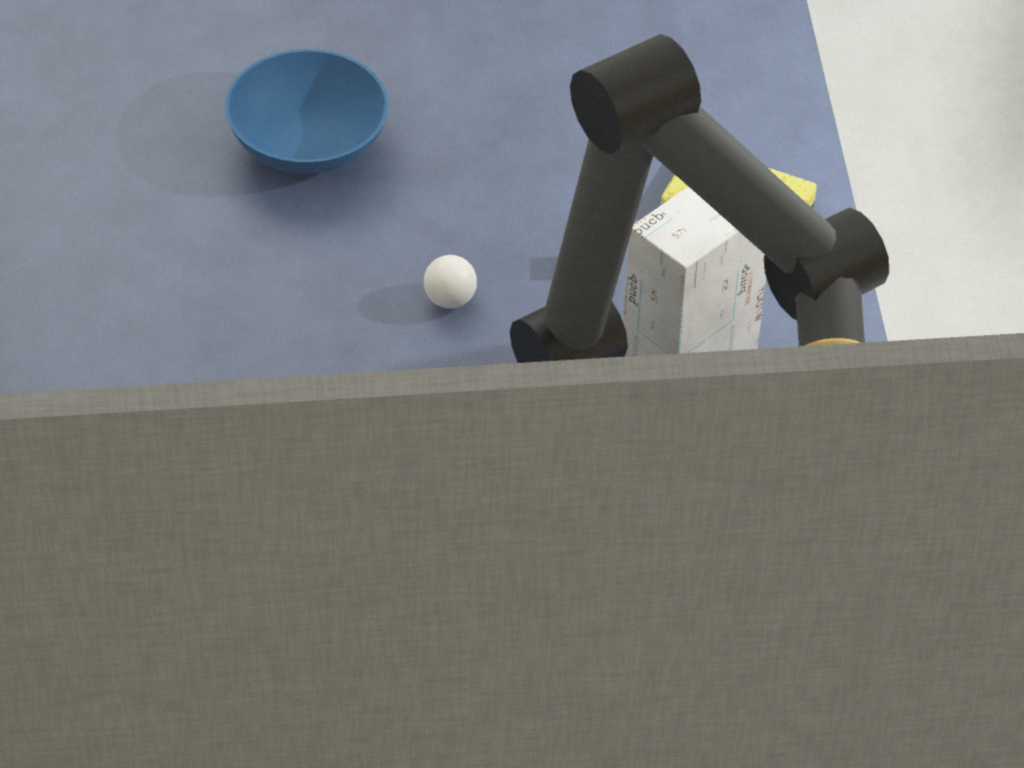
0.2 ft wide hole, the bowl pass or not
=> No.
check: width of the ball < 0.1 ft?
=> No.
